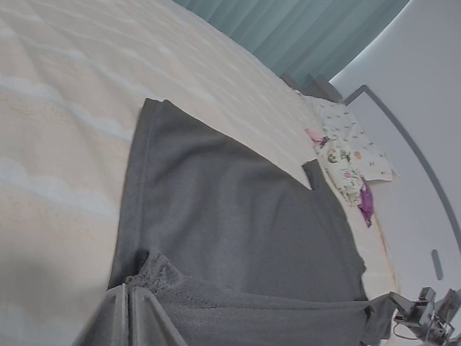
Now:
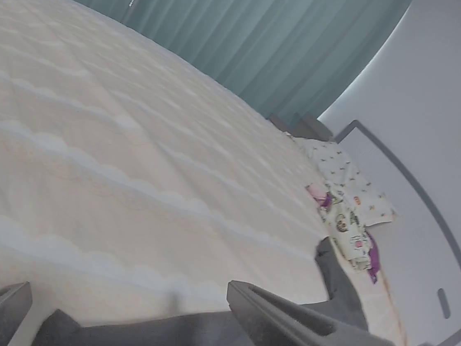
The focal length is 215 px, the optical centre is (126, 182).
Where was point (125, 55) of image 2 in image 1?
[154, 11]
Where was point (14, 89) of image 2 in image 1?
[98, 26]
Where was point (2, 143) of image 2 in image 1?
[106, 49]
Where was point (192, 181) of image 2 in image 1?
[206, 87]
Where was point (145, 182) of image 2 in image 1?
[180, 79]
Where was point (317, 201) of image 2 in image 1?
[314, 141]
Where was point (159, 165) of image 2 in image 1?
[186, 75]
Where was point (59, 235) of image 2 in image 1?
[144, 86]
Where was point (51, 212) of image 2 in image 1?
[138, 78]
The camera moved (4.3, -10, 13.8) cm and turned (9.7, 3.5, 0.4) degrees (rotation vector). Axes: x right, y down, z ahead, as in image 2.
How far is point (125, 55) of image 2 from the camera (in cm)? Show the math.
Match in image 1: (154, 11)
Lens distortion: too large to triangulate
Depth ≈ 44.5 cm
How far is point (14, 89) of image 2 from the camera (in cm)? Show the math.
Match in image 1: (98, 26)
Lens distortion: too large to triangulate
Depth ≈ 18.0 cm
